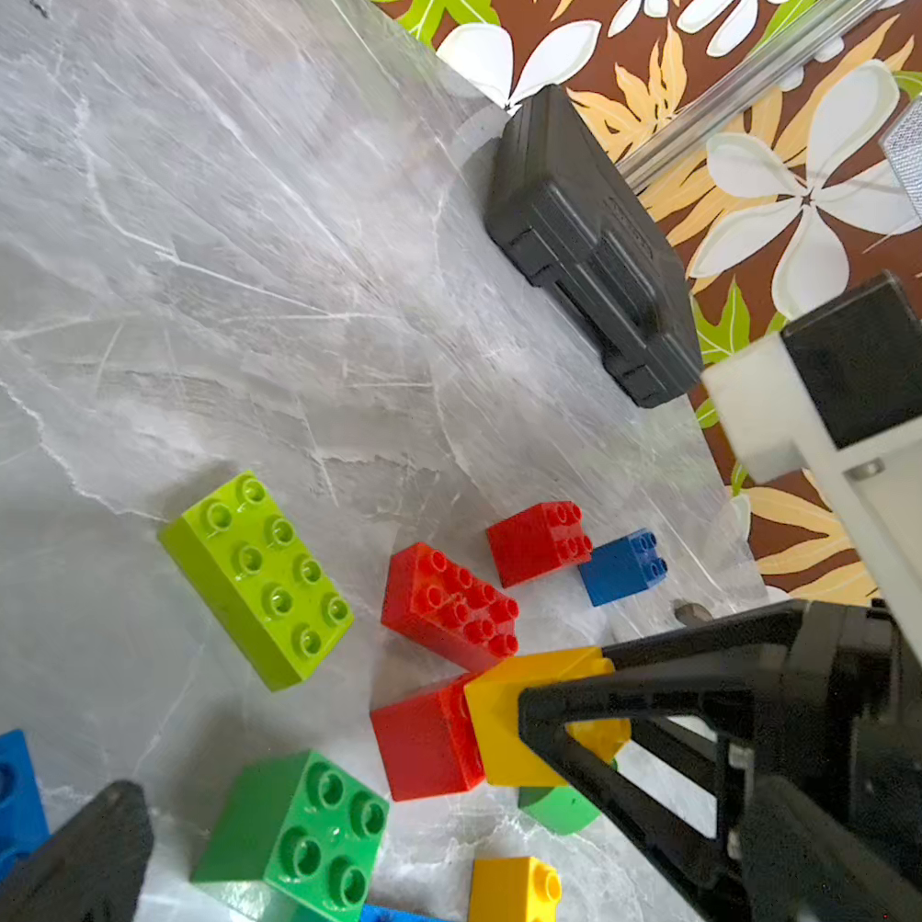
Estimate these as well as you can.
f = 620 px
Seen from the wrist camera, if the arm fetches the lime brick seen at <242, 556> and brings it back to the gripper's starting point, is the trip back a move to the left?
no
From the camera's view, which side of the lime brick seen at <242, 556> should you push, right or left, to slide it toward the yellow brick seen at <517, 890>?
left
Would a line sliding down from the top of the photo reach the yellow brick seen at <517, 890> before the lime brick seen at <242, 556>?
no
